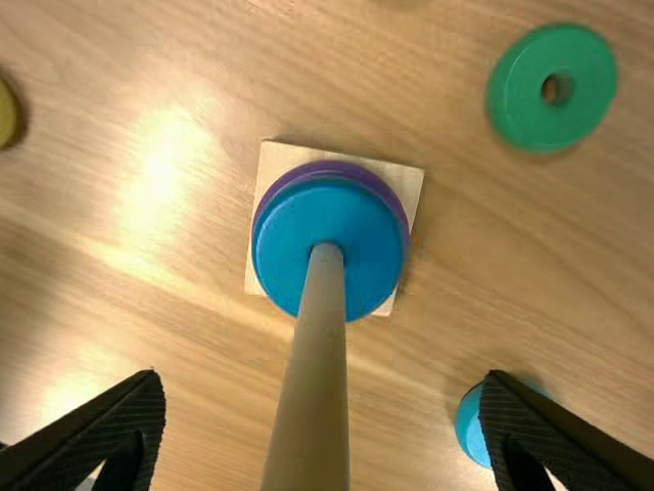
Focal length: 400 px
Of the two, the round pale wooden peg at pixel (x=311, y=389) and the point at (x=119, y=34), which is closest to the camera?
The round pale wooden peg at pixel (x=311, y=389)
